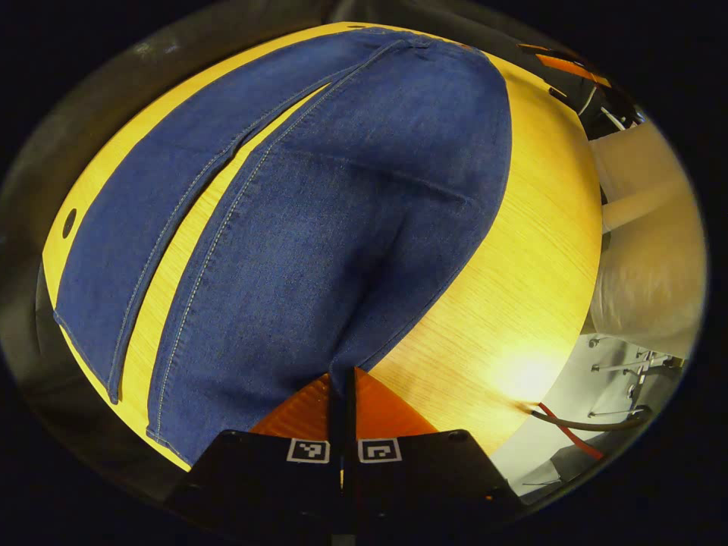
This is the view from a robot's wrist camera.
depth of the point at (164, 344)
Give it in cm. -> 14.1 cm
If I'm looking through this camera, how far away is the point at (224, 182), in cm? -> 17.0 cm
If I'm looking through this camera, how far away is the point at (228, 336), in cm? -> 14.2 cm
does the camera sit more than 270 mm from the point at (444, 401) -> no
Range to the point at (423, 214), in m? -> 0.156 m
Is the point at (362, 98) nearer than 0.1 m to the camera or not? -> no
